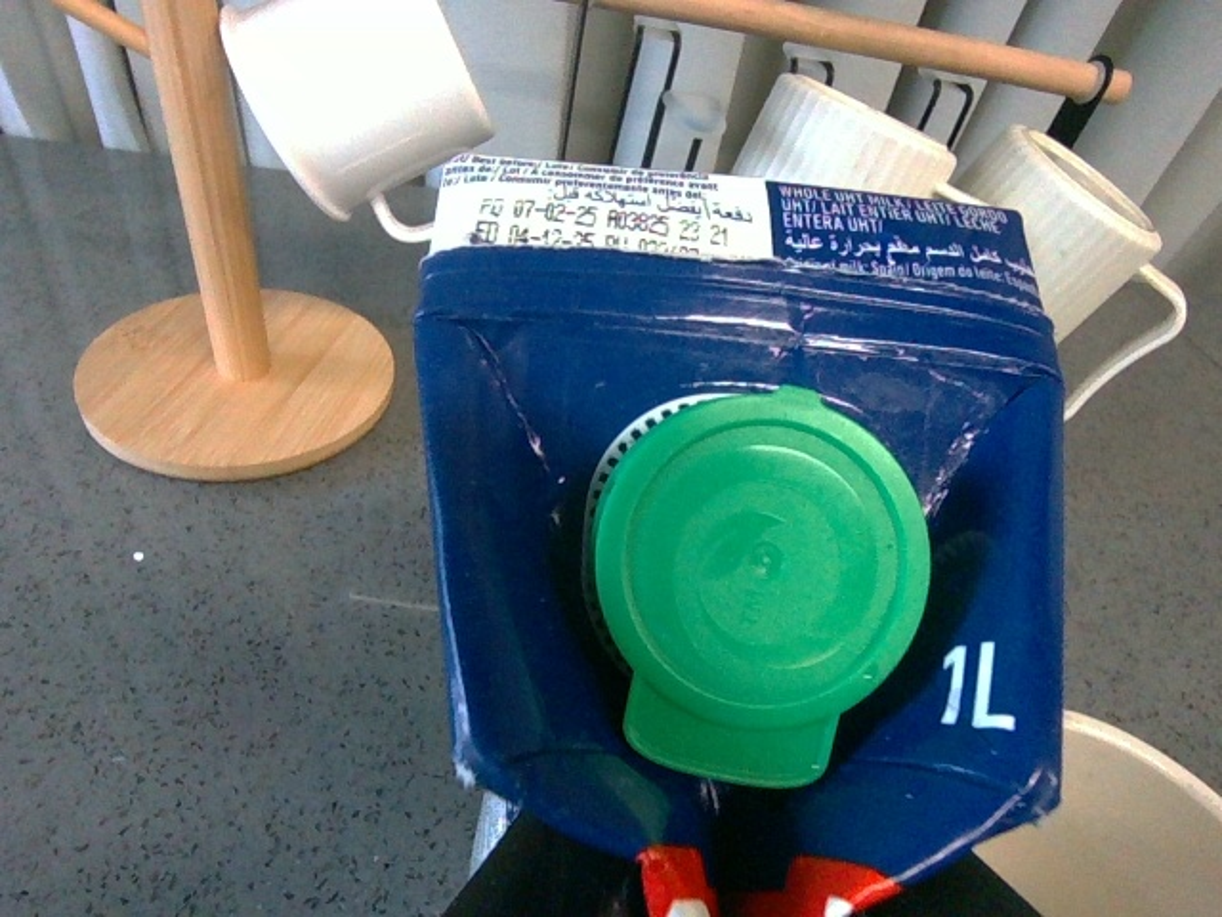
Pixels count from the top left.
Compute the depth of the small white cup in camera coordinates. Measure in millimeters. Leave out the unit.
238
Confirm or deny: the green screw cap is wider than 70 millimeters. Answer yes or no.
No.
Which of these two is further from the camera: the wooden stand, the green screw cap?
wooden stand
